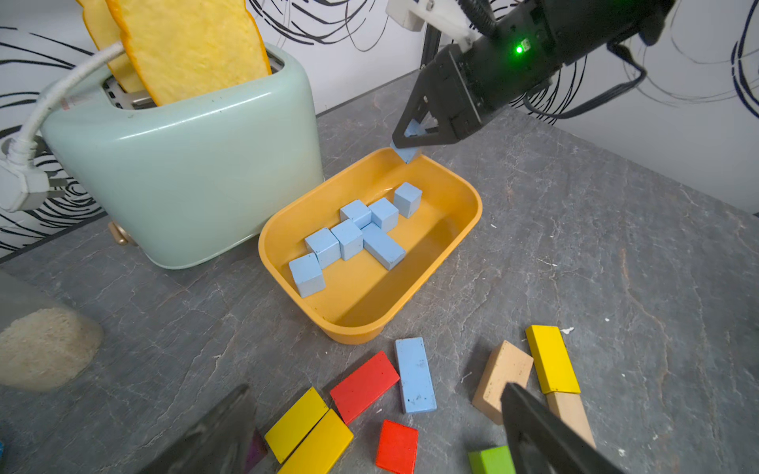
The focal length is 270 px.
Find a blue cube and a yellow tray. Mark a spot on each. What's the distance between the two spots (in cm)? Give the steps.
Blue cube: pixel (304, 267), depth ≈ 28.8 cm
Yellow tray: pixel (367, 293), depth ≈ 30.8 cm
Difference in the image plane ≈ 7.4 cm
Depth difference = 30.8 − 28.8 = 2.0 cm
Distance = √(difference in the image plane² + depth difference²) = √(7.4² + 2.0²) = 7.7 cm
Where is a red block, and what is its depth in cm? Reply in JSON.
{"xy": [372, 379], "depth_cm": 24.5}
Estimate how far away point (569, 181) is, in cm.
45.7
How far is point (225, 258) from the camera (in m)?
0.328
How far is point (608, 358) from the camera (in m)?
0.284
